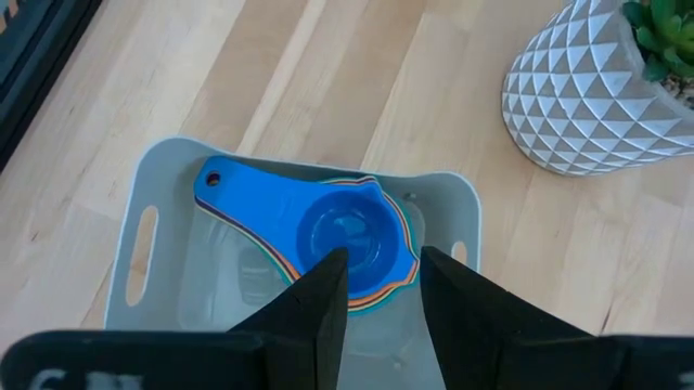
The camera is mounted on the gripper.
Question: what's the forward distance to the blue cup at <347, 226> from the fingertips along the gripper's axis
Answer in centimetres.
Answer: About 10.0 cm

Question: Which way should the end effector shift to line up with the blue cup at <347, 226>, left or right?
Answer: Left

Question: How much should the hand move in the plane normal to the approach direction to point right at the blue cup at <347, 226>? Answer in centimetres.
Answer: Left by 1.2 cm; down by 3.5 cm

